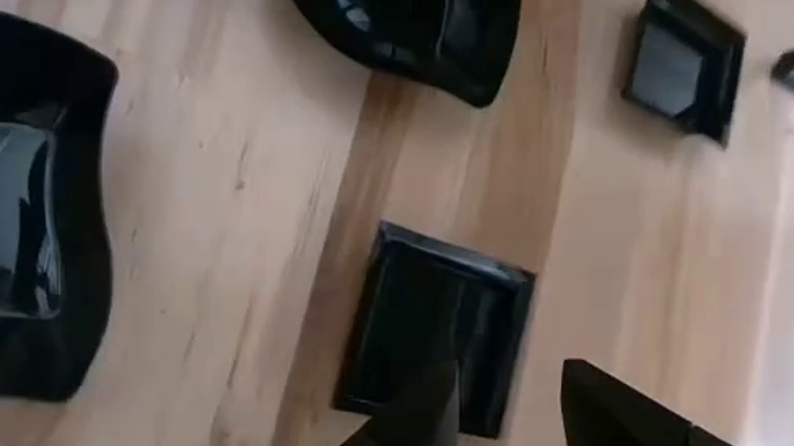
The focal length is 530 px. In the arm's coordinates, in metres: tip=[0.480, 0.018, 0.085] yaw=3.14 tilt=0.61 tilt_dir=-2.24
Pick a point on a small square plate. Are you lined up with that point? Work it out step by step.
Small square plate: pixel (431, 327)
Where the gripper would land if lowered straight down: (399, 364)
Gap right in the image ~ 0.012 m
Gap up in the image ~ 0.013 m
Image right, in the arm's axes = (cos(yaw), sin(yaw)) = (cos(3.14), sin(3.14)) = (-1.000, 0.002)
Image up, in the arm's axes = (-sin(yaw), cos(yaw)) = (-0.002, -1.000)
Move = gap right * image right + gap up * image up = 0.012 * (-1.000, 0.002) + 0.013 * (-0.002, -1.000) = (-0.012, -0.013) m
Target = tip + move = (0.480, 0.018) + (-0.012, -0.013) = (0.468, 0.005) m
Distance to move = sqrt((-0.012)**2 + (-0.013)**2) = 0.018 m
Lined up (within 0.02 m)? 0.018 < 0.02, so yes
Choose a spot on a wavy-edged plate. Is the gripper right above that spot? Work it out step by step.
Wavy-edged plate: pixel (10, 223)
Where the gripper would land if lowered straight down: (399, 364)
Gap right in the image ~ -0.110 m
Gap up in the image ~ 0.039 m
Image right, in the arm's axes = (cos(yaw), sin(yaw)) = (cos(3.14), sin(3.14)) = (-1.000, 0.002)
Image up, in the arm's axes = (-sin(yaw), cos(yaw)) = (-0.002, -1.000)
Move = gap right * image right + gap up * image up = -0.110 * (-1.000, 0.002) + 0.039 * (-0.002, -1.000) = (0.110, -0.039) m
Target = tip + move = (0.480, 0.018) + (0.110, -0.039) = (0.590, -0.021) m
Distance to move = sqrt(0.110**2 + (-0.039)**2) = 0.117 m
Lined up (within 0.02 m)? 0.117 >= 0.02, so no
